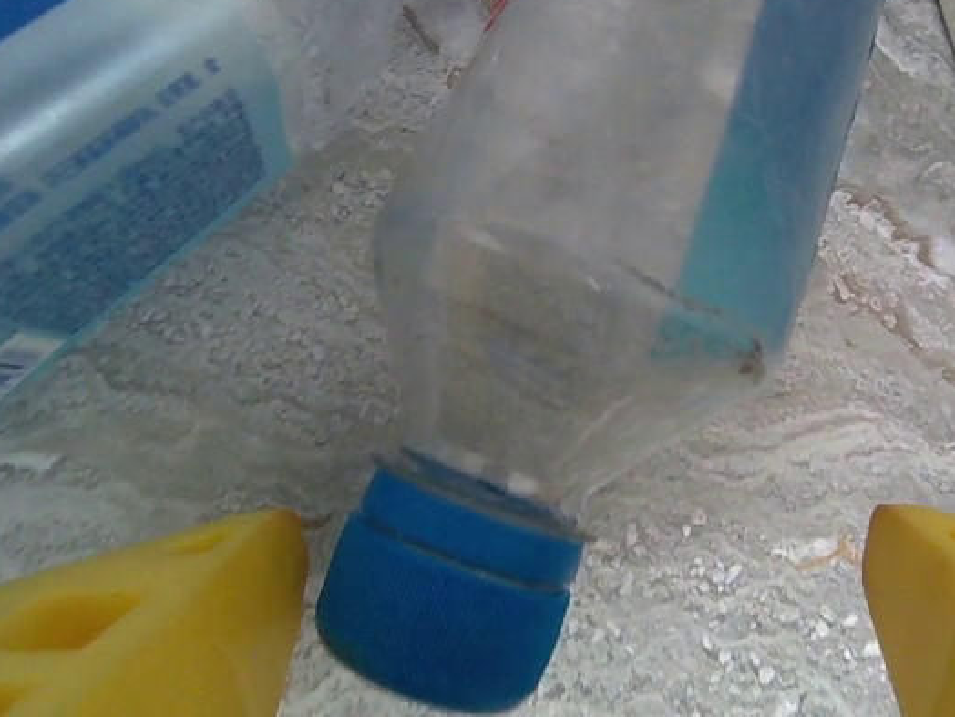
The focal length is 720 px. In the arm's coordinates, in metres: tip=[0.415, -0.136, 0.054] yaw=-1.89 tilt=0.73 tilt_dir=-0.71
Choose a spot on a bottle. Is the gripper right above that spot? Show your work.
Bottle: at (602, 219)
Going straight down, the gripper lands at: (582, 549)
Error right in the image ≈ -0.004 m
Error up in the image ≈ 0.040 m
Image right, in the arm's axes = (cos(yaw), sin(yaw)) = (cos(-1.89), sin(-1.89)) = (-0.314, -0.949)
Image up, in the arm's axes = (-sin(yaw), cos(yaw)) = (0.949, -0.314)
Move = error right × image right + error up × image up = -0.004 × (-0.314, -0.949) + 0.040 × (0.949, -0.314) = (0.039, -0.009) m
Goal = tip + move = (0.415, -0.136) + (0.039, -0.009) = (0.454, -0.145) m
Distance to move = √(0.039² + (-0.009)²) = 0.040 m
Lined up (within 0.02 m)? 0.040 ≥ 0.02, so no
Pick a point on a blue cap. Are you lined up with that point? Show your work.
Blue cap: at (443, 597)
Going straight down, the gripper lands at: (582, 549)
Error right in the image ≈ -0.019 m
Error up in the image ≈ -0.003 m
Image right, in the arm's axes = (cos(yaw), sin(yaw)) = (cos(-1.89), sin(-1.89)) = (-0.314, -0.949)
Image up, in the arm's axes = (-sin(yaw), cos(yaw)) = (0.949, -0.314)
Move = error right × image right + error up × image up = -0.019 × (-0.314, -0.949) + (-0.003) × (0.949, -0.314) = (0.003, 0.019) m
Goal = tip + move = (0.415, -0.136) + (0.003, 0.019) = (0.418, -0.117) m
Distance to move = √(0.003² + 0.019²) = 0.019 m
Lined up (within 0.02 m)? 0.019 < 0.02, so yes
